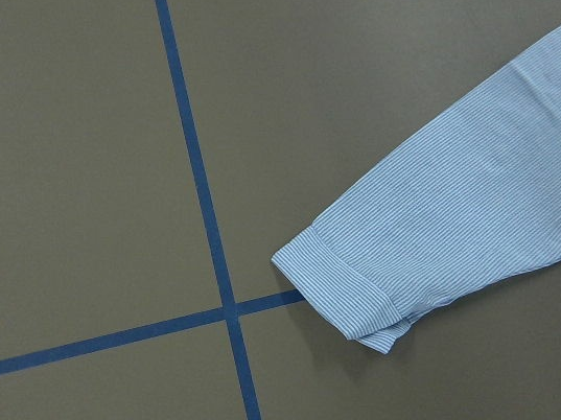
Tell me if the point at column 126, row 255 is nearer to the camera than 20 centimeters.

Nope

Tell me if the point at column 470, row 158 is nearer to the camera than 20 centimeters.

Nope

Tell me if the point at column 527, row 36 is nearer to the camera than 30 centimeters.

Nope

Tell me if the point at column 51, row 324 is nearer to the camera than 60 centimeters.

Yep

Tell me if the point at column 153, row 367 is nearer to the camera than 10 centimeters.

Nope

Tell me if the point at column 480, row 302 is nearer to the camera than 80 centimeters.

Yep

